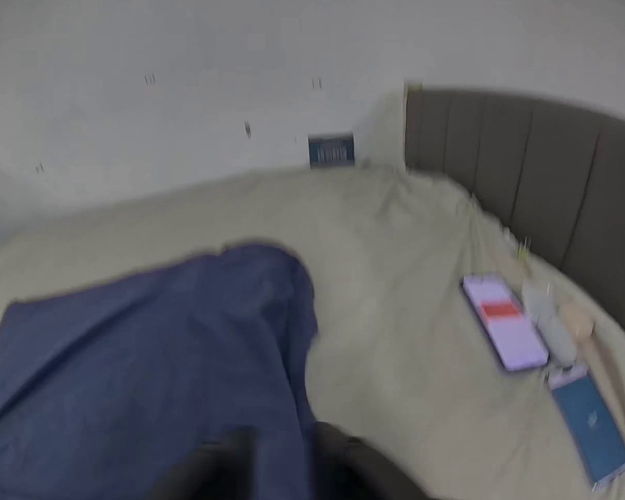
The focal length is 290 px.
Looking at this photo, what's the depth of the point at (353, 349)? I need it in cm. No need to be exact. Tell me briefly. Around 32 centimeters.
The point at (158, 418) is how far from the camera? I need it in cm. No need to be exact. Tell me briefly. Close to 24 centimeters.
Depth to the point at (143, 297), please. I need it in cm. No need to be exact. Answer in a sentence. That's 41 centimeters.
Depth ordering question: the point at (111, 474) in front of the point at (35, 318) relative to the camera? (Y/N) Y
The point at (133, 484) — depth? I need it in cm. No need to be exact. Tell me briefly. Estimated at 17 centimeters.
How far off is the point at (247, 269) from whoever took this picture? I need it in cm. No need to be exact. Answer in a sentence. That's 42 centimeters.
